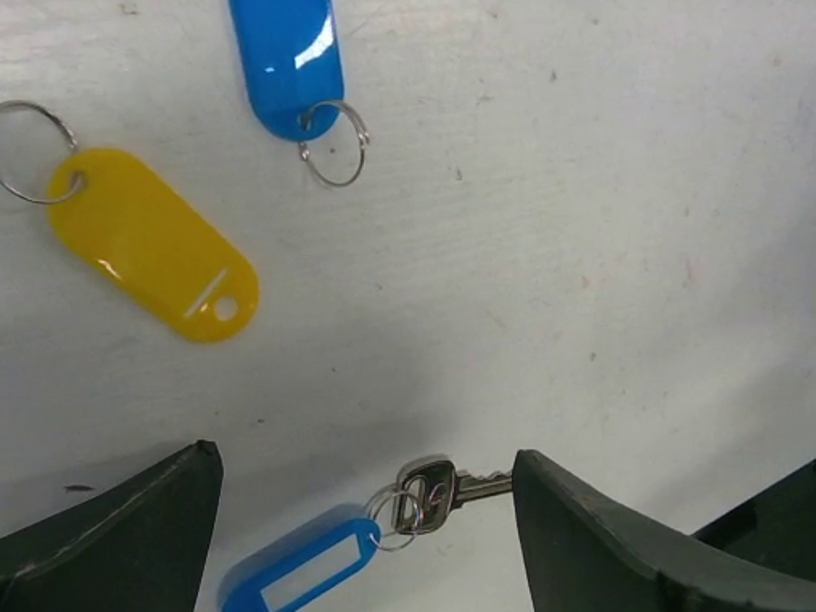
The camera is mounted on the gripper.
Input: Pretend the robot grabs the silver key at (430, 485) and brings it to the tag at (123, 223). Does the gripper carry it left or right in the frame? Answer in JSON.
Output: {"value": "left"}
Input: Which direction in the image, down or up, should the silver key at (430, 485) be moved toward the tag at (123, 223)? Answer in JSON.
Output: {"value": "up"}
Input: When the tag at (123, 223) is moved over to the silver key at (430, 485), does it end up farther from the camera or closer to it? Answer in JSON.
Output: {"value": "farther"}
